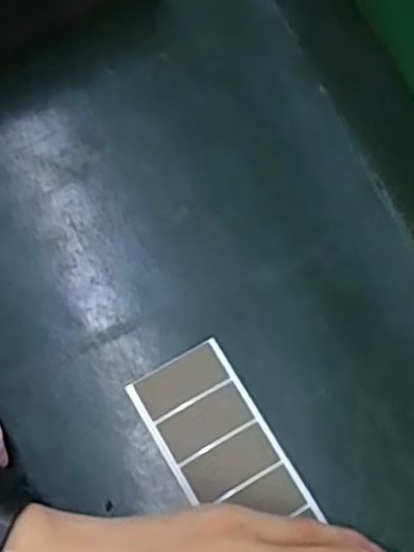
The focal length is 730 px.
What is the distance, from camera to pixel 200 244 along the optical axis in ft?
1.18

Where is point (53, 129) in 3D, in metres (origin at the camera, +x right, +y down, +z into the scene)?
(-0.078, -0.075, 0.386)

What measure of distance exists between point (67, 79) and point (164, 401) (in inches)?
7.22

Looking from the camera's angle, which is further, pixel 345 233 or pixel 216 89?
pixel 216 89

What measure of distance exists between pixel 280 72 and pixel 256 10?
0.130 feet

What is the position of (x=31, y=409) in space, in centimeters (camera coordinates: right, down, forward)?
(-7.9, 6.0, 33.2)

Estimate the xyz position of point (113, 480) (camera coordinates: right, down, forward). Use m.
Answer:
(-0.041, 0.090, 0.320)

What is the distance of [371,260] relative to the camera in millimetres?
351

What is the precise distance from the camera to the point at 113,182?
0.38 m

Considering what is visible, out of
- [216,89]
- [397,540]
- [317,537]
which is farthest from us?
[216,89]

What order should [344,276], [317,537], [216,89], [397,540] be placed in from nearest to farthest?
[317,537] → [397,540] → [344,276] → [216,89]

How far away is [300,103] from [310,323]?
0.12 m

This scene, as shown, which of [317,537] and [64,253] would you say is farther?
[64,253]

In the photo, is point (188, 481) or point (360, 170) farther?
point (360, 170)

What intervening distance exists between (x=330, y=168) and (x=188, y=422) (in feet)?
0.48

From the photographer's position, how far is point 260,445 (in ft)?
1.06

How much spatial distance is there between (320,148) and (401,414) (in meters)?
0.14

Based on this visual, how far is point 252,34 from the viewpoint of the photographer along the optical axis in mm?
402

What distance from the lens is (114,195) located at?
14.65 inches

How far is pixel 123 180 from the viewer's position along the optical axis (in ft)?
1.23

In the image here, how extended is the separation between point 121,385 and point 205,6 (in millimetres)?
213

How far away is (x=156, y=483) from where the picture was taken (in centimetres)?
31.8

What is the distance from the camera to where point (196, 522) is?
276mm
